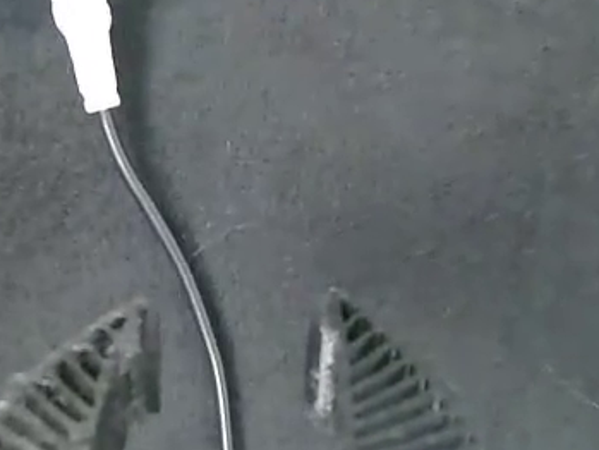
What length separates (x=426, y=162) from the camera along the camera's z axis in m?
0.179

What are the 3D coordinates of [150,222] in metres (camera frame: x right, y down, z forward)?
(-0.034, -0.001, 0.174)

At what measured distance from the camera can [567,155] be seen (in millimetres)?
181

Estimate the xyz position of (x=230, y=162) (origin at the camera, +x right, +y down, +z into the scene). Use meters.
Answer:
(-0.015, -0.014, 0.175)

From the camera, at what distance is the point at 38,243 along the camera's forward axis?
172mm

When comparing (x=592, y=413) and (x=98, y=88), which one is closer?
(x=98, y=88)

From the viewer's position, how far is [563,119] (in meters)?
0.181

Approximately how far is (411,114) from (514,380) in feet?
0.211

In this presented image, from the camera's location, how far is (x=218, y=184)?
175 millimetres

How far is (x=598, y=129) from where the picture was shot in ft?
0.597

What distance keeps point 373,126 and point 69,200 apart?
0.231ft

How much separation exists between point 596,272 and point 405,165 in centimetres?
4.9

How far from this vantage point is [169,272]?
175mm

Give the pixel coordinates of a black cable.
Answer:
(182,277)

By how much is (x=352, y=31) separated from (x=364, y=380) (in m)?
0.094

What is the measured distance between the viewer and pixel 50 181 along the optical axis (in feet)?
0.563
